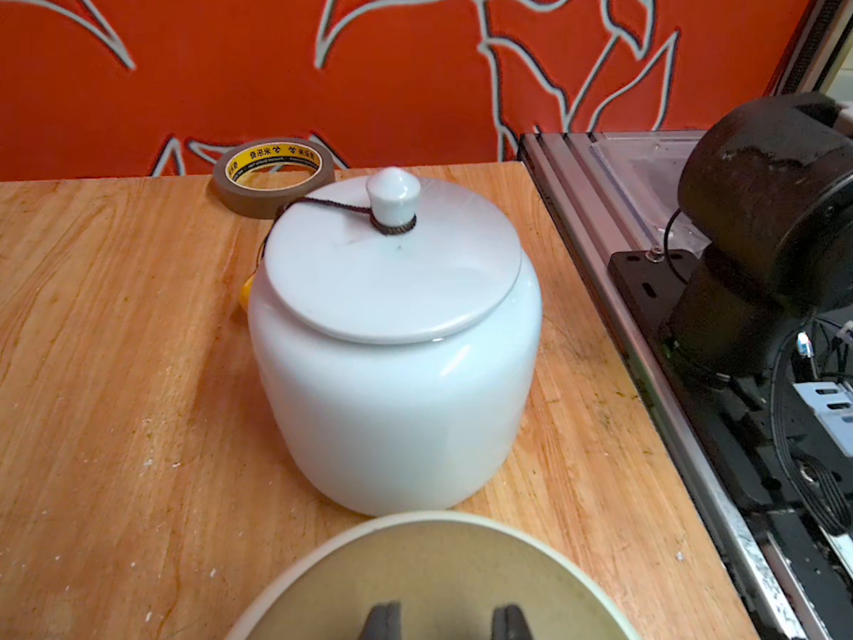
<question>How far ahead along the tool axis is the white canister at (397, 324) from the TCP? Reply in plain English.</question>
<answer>Around 87 millimetres forward.</answer>
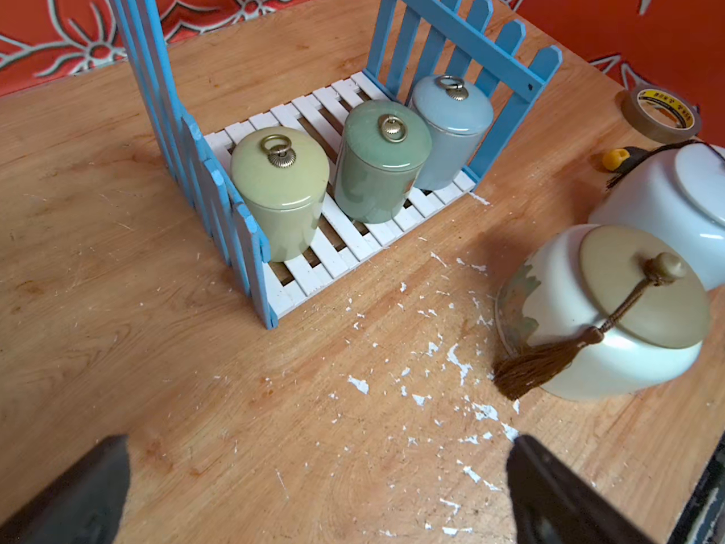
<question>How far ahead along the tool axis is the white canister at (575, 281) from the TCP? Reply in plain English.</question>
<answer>Around 187 millimetres forward.</answer>
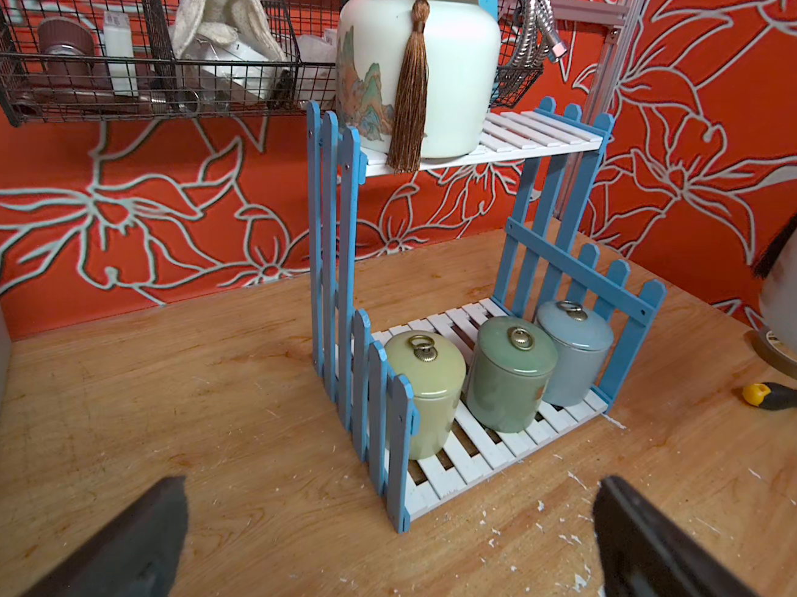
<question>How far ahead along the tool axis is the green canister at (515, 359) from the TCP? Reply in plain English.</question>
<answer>Around 249 millimetres forward.</answer>
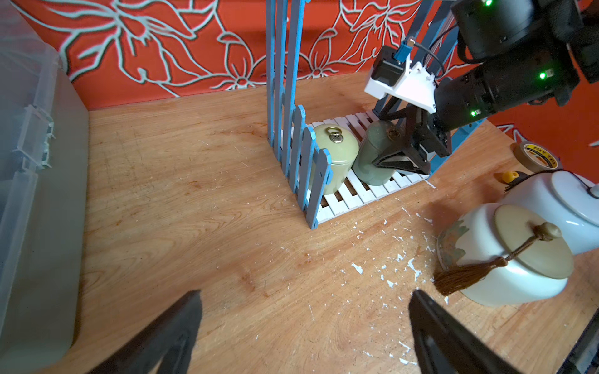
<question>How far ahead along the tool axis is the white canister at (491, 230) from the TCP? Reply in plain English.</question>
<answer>Around 165 millimetres forward.</answer>
